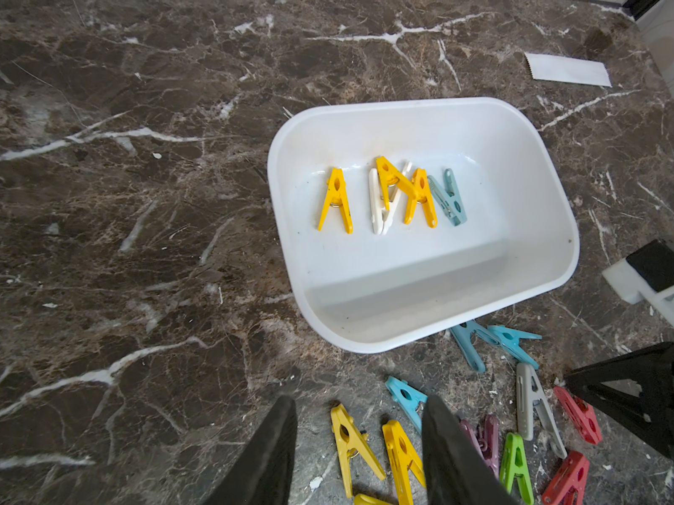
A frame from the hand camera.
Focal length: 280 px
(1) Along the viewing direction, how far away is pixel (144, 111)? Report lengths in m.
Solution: about 0.244 m
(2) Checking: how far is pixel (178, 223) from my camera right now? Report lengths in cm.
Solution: about 22.9 cm
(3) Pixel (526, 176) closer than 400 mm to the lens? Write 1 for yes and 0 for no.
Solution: 1
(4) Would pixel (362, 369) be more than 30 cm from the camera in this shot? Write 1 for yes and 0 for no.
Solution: 0
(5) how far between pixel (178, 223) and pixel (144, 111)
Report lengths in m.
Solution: about 0.095 m
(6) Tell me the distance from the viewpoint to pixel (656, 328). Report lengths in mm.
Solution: about 303 mm
